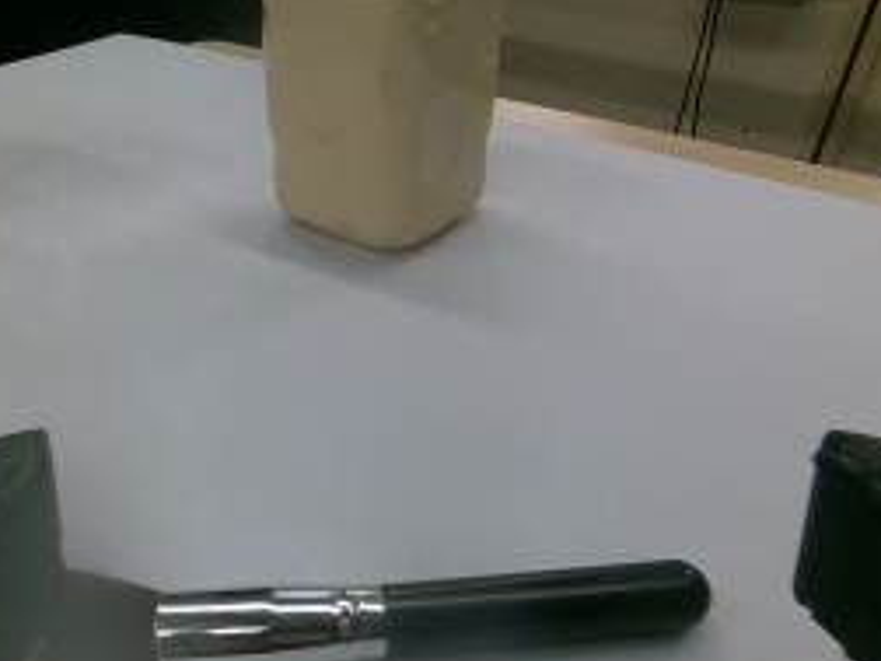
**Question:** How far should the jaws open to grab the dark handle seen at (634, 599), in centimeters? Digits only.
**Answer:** 1.6

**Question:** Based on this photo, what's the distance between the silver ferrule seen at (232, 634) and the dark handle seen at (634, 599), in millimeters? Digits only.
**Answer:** 93

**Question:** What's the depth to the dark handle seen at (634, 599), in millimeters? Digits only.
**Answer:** 177

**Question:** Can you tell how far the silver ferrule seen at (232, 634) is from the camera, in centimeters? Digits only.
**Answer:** 16.9

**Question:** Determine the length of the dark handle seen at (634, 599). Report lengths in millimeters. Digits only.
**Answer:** 76

